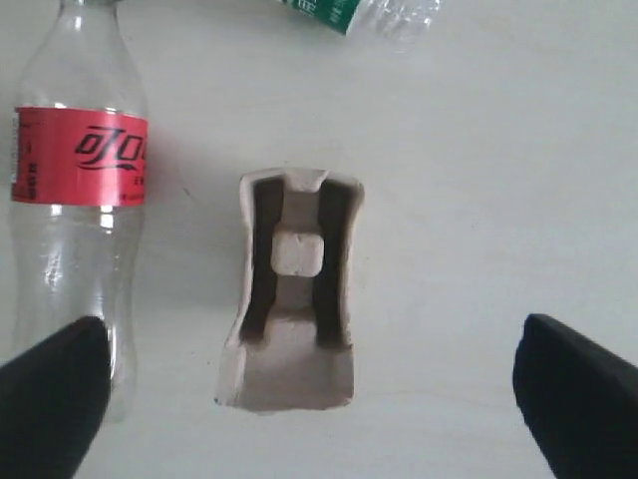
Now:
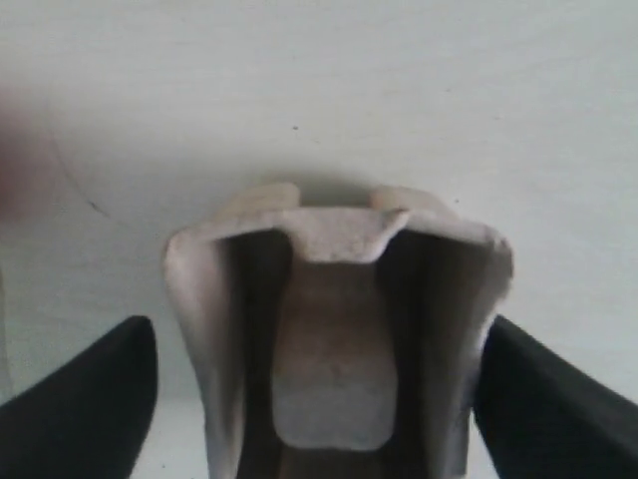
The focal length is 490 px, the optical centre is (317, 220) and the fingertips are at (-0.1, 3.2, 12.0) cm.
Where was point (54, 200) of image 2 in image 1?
[169, 188]
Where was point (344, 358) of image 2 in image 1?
[303, 233]
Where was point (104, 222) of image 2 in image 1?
[190, 200]
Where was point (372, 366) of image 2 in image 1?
[314, 237]
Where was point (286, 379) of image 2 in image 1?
[279, 238]
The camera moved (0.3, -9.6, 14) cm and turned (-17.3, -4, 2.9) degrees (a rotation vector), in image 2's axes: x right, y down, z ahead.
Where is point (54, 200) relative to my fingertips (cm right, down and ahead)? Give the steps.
Match in image 1: (169, 188)
Lens distortion: small
Corrected for the turn = (169, 188) rotated by (17.3, 4, -2.9) degrees = (192, 41)
Shift in y = 41 - 200 = -159 px
Pixels from centre = 41 - 220 = -179 px
Depth = (focal length * move down - pixels from centre * move ahead) / shift = (490 * (-9.6) - (-179) * 14) / (-159) = (-4704 - (-2506)) / (-159) = -2198 / (-159) = 13.8 cm
Right of the camera = (x - centre x) * depth / focal length = (54 - 317) * 13.8 / 490 = -7.4 cm
Down from the camera = (y - centre y) * depth / focal length = (200 - 220) * 13.8 / 490 = -0.6 cm
From the fingertips = (right, down, depth) - fingertips = (-7.4, -0.6, 13.8) - (-0.1, 3.2, 12.0) = (-7.3, -3.8, 1.8) cm
Would closing now pinch that exact spot? no
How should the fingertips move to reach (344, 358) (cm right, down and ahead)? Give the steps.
Match in image 1: (303, 233)
Lens distortion: small
Corrected for the turn = (303, 233) rotated by (17.3, 4, -2.9) degrees = (334, 81)
Shift in y = 81 - 358 = -277 px
Pixels from centre = 81 - 220 = -139 px
Depth = (focal length * move down - pixels from centre * move ahead) / shift = (490 * (-9.6) - (-139) * 14) / (-277) = (-4704 - (-1946)) / (-277) = -2758 / (-277) = 10.0 cm
Right of the camera = (x - centre x) * depth / focal length = (344 - 317) * 10.0 / 490 = 0.6 cm
Down from the camera = (y - centre y) * depth / focal length = (358 - 220) * 10.0 / 490 = 2.8 cm
From the fingertips = (right, down, depth) - fingertips = (0.6, 2.8, 10.0) - (-0.1, 3.2, 12.0) = (0.7, -0.4, -2.0) cm
Would closing now pinch that exact spot? maybe
